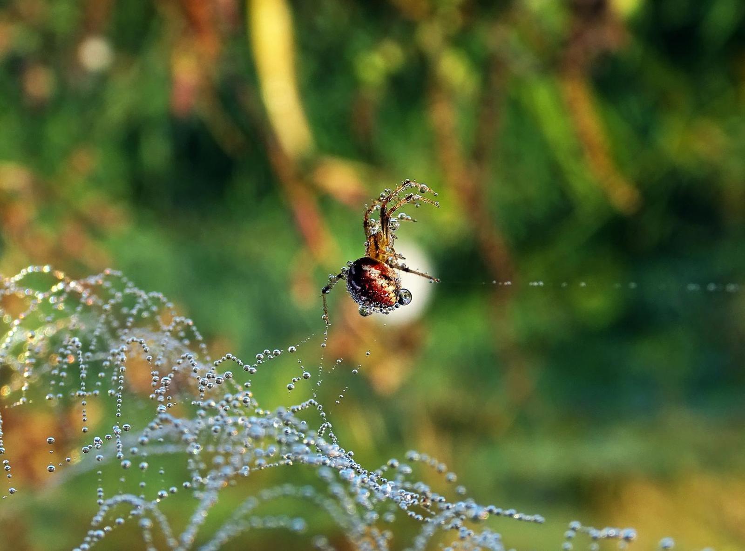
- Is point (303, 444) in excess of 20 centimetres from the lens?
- no
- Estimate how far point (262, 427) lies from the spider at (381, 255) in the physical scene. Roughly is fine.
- Roughly 3 centimetres.
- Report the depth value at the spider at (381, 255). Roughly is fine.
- It's roughly 8 centimetres from the lens.
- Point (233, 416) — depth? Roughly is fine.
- Maybe 10 centimetres.
